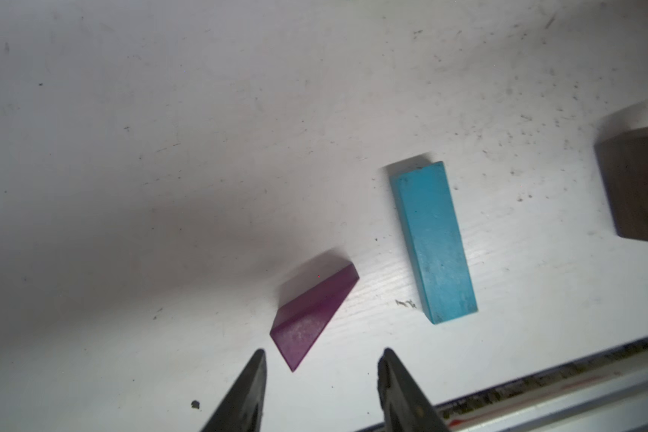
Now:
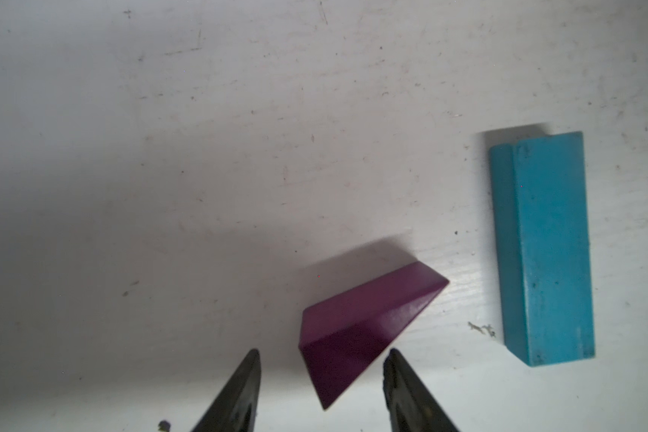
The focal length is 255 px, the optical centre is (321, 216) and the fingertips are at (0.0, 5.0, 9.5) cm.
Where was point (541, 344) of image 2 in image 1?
[438, 308]
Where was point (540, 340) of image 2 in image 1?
[437, 305]
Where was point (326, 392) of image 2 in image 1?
[292, 359]
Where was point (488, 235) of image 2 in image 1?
[399, 238]
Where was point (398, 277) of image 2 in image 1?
[337, 276]
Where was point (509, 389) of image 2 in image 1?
[430, 343]
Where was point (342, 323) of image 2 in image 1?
[297, 314]
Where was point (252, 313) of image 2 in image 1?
[243, 317]
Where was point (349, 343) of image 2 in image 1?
[304, 325]
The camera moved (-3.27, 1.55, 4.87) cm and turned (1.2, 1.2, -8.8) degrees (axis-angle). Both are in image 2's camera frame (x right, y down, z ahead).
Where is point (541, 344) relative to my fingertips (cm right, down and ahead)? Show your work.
Same point in image 1: (438, 308)
Lens distortion: small
With the camera's turn undone = (438, 308) rotated by (-1.2, -1.2, 8.8) degrees = (417, 330)
Parallax in x = 417 - 541 = -124 px
Pixels from centre = 417 - 321 = 96 px
Depth = (focal length * move right - pixels from centre * move ahead) / parallax = (255 * (-3.27) - 96 * 4.87) / (-124) = (-833.85 - 467.52) / (-124) = -1301.37 / (-124) = 10.5 cm
Right of the camera ~ 9.1 cm
Down from the camera ~ 5.0 cm
From the fingertips = (right, down, depth) - fingertips = (9.1, 5.0, 10.5) - (0.0, 5.0, 9.5) = (9.1, 0.0, 1.0) cm
If I closed now, would that point be between the fingertips? no
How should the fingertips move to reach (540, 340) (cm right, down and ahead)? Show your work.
Same point in image 1: (437, 305)
Lens distortion: small
With the camera's turn undone = (437, 305) rotated by (-1.2, -1.2, 8.8) degrees = (416, 327)
Parallax in x = 416 - 540 = -124 px
Pixels from centre = 416 - 321 = 95 px
Depth = (focal length * move right - pixels from centre * move ahead) / parallax = (255 * (-3.27) - 95 * 4.87) / (-124) = (-833.85 - 462.65) / (-124) = -1296.5 / (-124) = 10.5 cm
Right of the camera ~ 9.0 cm
Down from the camera ~ 4.8 cm
From the fingertips = (right, down, depth) - fingertips = (9.0, 4.8, 10.5) - (0.0, 5.0, 9.5) = (9.0, -0.2, 1.0) cm
If I closed now, would that point be between the fingertips? no
